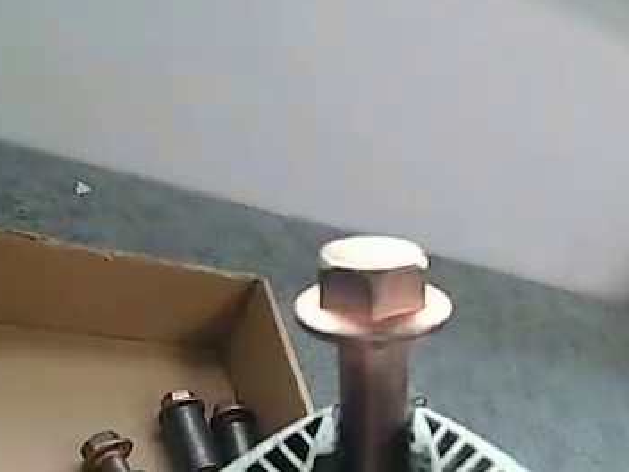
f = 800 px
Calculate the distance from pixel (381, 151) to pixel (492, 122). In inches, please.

3.2

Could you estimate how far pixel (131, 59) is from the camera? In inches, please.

19.3

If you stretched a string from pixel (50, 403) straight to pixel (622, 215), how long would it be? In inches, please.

18.7

